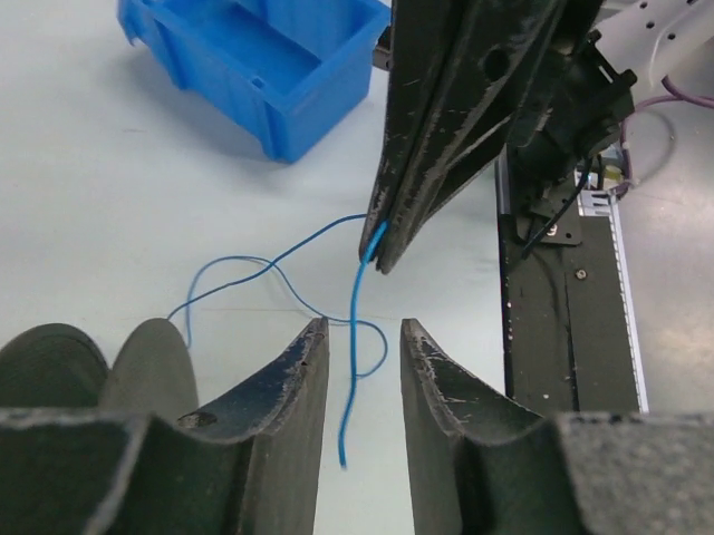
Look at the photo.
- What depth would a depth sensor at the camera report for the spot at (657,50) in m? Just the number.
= 0.365
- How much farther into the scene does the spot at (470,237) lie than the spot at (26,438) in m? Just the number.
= 0.455
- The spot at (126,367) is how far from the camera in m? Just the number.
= 0.257
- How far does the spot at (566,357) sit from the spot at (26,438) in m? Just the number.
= 0.473
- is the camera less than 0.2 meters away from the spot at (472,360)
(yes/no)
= No
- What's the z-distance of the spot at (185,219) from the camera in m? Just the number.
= 0.477
